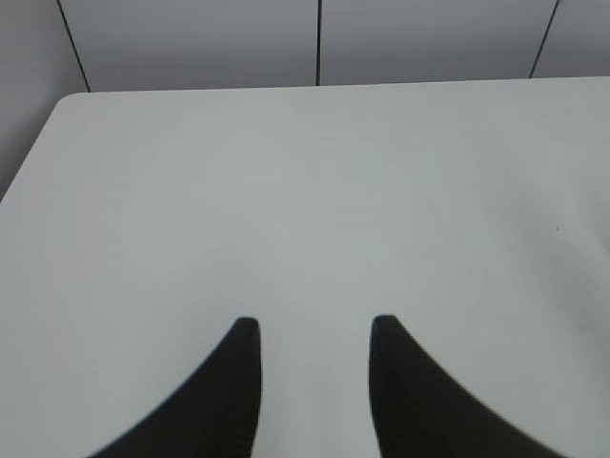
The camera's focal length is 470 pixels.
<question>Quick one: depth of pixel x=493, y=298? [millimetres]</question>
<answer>About 431 millimetres</answer>
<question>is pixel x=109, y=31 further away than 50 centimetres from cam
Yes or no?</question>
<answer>Yes</answer>
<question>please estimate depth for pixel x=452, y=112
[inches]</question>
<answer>About 26.3 inches</answer>
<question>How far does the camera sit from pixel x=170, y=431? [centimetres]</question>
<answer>About 7.2 centimetres</answer>
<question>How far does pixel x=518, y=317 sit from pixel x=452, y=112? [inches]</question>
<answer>About 13.6 inches</answer>
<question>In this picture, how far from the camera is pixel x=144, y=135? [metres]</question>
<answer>About 0.617 metres</answer>
